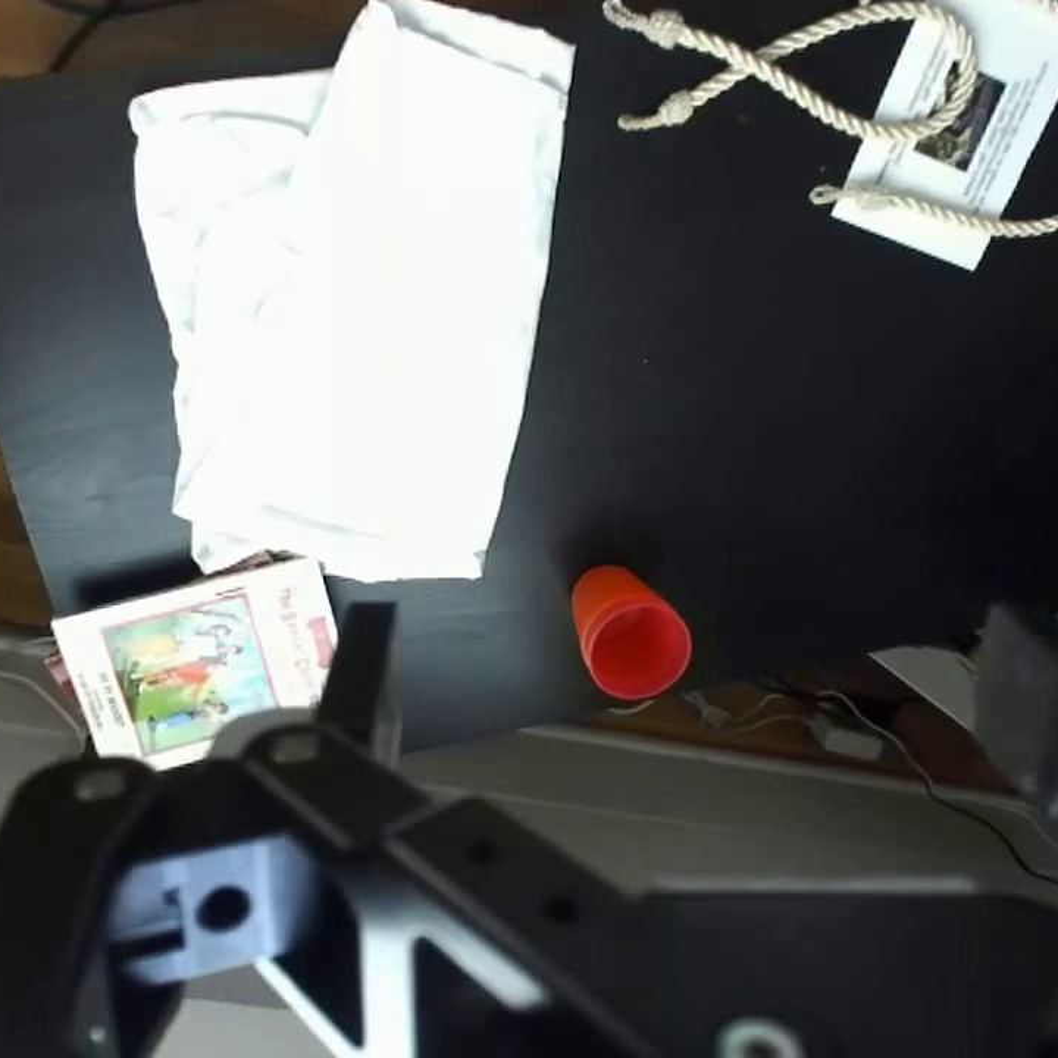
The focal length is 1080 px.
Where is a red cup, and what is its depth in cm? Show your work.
Position in the image: (626, 632)
Edge pixels: (573, 585), (674, 685)
Apparent size = sqrt((674 - 573)^2 + (685 - 585)^2) = 142 px
Real size: about 11.0 cm
Distance from the camera = focal length * real size / apparent size = 1080 * 11.0 / 142 = 83.7 cm
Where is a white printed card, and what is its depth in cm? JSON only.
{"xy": [1029, 75], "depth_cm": 77.3}
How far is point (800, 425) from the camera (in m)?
0.849
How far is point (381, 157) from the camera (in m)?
0.712
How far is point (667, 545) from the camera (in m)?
0.872
